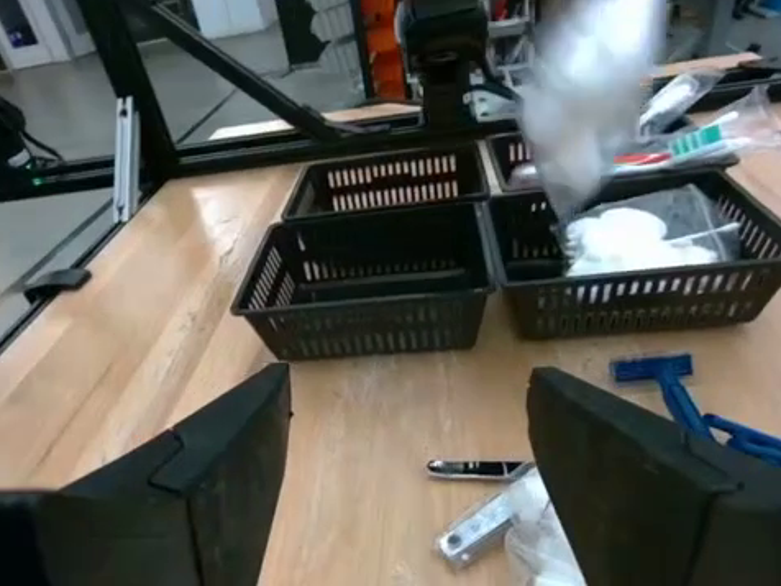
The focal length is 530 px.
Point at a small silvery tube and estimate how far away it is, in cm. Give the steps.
Pixel: (478, 471)
Edge pixels: (427, 470), (525, 472)
Size in pixels = √((525 - 427)² + (472 - 470)²) = 98 px
True size ≈ 4.7 cm
Depth = focal length · true size / size in pixels = 530 · 4.7 / 98 = 25.4 cm
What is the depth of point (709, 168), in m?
0.338
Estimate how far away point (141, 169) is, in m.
0.653
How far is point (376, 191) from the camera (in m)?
0.485
